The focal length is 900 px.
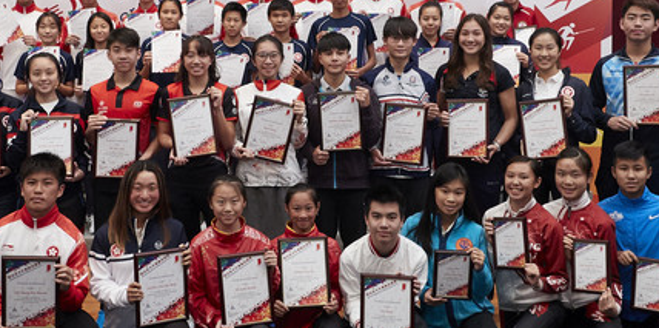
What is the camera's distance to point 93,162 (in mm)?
4451

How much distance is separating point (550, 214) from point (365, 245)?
0.80 meters

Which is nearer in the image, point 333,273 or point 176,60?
point 333,273

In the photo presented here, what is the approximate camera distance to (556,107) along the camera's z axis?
4.56 metres

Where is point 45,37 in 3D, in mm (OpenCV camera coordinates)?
(-1939, -862, 5998)

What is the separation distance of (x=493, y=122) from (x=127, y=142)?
1.91m

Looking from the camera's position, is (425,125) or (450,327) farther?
(425,125)

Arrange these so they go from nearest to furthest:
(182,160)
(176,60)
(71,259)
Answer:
(71,259)
(182,160)
(176,60)

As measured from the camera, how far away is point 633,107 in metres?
4.56

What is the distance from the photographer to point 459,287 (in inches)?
147

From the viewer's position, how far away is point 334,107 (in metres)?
4.45

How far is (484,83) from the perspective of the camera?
4.69 metres

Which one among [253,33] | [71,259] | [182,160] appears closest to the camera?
[71,259]

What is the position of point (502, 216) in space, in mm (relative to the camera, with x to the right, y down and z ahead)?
(748, 228, 3974)

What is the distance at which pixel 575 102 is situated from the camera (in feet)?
15.4

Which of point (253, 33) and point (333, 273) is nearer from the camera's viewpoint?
point (333, 273)

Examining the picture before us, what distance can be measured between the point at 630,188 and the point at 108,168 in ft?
7.91

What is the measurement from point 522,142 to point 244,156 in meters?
1.44

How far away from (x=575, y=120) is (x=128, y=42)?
7.57 feet

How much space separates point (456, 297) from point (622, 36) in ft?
14.8

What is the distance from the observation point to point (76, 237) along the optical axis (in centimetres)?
371

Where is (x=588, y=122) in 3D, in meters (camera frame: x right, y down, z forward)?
(1.31, -0.21, 4.68)

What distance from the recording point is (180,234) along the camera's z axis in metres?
3.79
